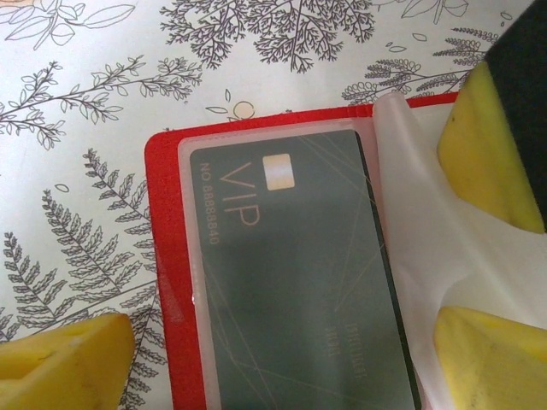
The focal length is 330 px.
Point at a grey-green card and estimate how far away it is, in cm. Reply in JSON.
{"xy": [306, 325], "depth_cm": 9.5}
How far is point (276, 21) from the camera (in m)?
0.127
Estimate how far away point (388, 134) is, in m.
0.106
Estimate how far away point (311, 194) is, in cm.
10.2
